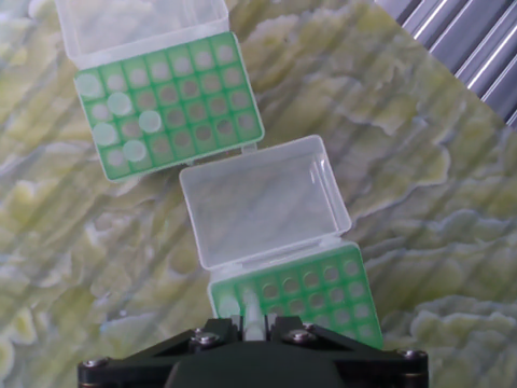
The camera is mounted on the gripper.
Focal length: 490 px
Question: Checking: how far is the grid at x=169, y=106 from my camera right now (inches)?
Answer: 14.2 inches

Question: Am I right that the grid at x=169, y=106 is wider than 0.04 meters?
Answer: Yes

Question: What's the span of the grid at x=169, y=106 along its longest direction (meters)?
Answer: 0.119 meters

